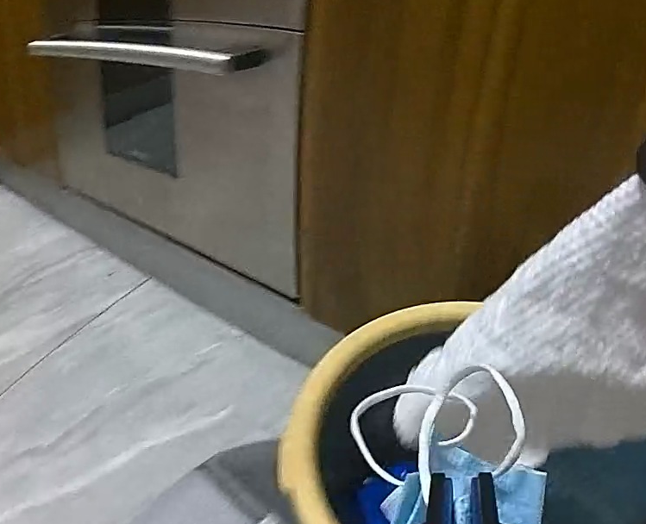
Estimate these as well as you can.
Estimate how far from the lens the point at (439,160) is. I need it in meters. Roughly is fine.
About 0.43 meters.
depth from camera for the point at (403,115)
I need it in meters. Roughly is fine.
About 0.43 meters.
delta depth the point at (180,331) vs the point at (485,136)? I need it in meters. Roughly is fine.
About 0.37 meters.
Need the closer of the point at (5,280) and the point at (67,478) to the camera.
The point at (67,478).
